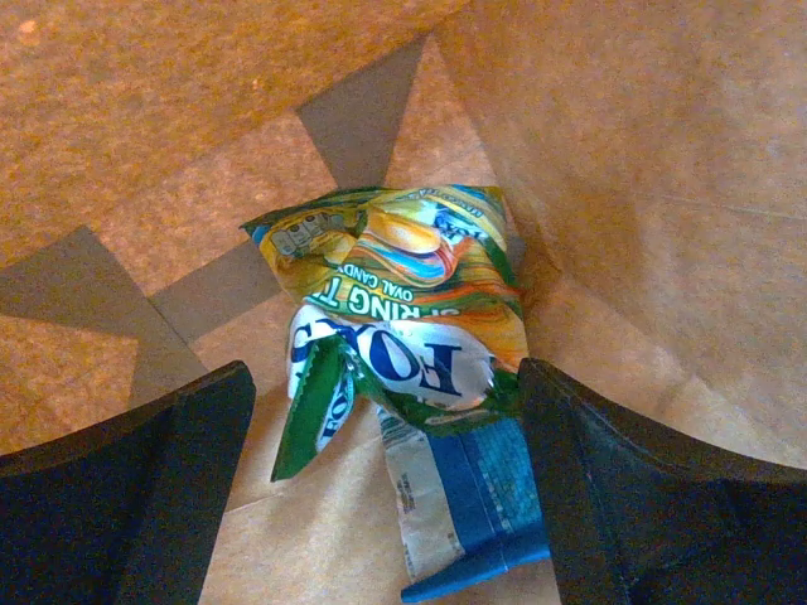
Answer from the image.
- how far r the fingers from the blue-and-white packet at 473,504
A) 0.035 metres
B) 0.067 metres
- B)
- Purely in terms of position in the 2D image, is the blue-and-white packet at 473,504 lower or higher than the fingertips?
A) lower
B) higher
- A)
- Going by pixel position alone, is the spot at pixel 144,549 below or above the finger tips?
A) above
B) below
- B)
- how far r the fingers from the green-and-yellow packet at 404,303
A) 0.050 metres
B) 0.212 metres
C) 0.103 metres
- A)
